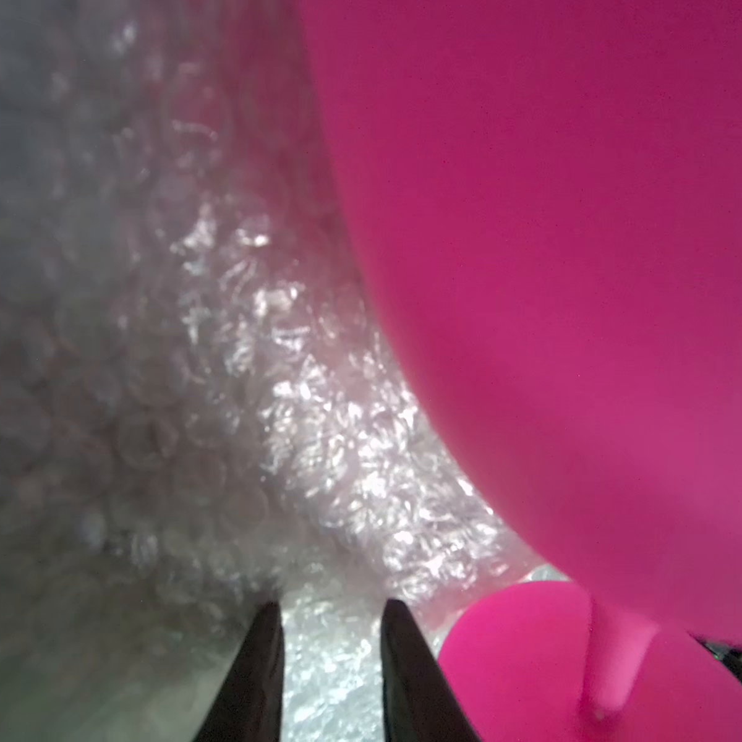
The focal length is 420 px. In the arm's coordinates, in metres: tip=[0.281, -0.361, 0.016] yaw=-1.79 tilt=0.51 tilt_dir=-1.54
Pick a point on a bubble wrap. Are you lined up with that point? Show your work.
Bubble wrap: at (88, 428)
Going straight down, the gripper lands at: (320, 594)
Gap right in the image ≈ -0.040 m
Gap up in the image ≈ 0.051 m
Image right, in the arm's axes = (cos(yaw), sin(yaw)) = (cos(-1.79), sin(-1.79)) = (-0.217, -0.976)
Image up, in the arm's axes = (-sin(yaw), cos(yaw)) = (0.976, -0.217)
Move = gap right × image right + gap up × image up = -0.040 × (-0.217, -0.976) + 0.051 × (0.976, -0.217) = (0.058, 0.028) m
Target = tip + move = (0.281, -0.361) + (0.058, 0.028) = (0.339, -0.333) m
Length of the move = √(0.058² + 0.028²) = 0.064 m
Lined up (within 0.02 m)? 0.064 ≥ 0.02, so no
